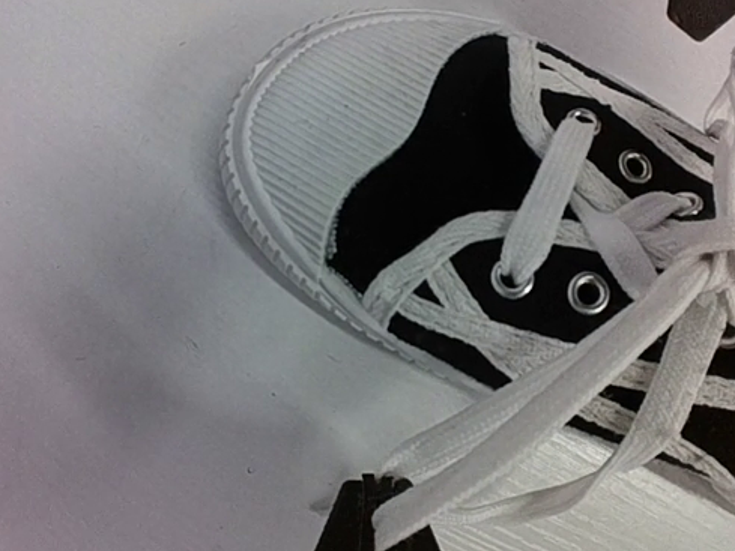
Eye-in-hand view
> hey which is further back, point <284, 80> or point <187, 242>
Point <187, 242>
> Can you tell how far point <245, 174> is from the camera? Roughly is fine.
0.12 m
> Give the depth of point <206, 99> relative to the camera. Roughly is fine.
0.16 m
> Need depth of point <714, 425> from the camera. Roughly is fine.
0.08 m
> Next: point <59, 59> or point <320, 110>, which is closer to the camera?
Point <320, 110>
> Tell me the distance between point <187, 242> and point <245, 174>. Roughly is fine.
0.05 m
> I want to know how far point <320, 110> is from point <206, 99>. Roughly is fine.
0.07 m
